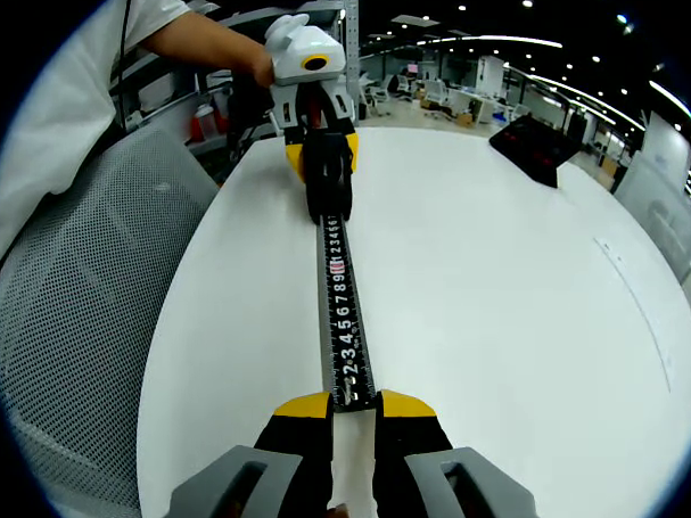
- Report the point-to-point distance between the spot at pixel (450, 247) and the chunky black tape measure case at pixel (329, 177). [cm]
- 13.3 centimeters
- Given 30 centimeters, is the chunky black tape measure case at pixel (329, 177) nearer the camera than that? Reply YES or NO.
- YES
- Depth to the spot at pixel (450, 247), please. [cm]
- 21.2 centimeters
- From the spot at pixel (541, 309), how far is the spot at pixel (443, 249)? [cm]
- 11.1 centimeters
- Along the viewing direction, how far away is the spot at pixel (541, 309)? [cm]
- 15.9 centimeters
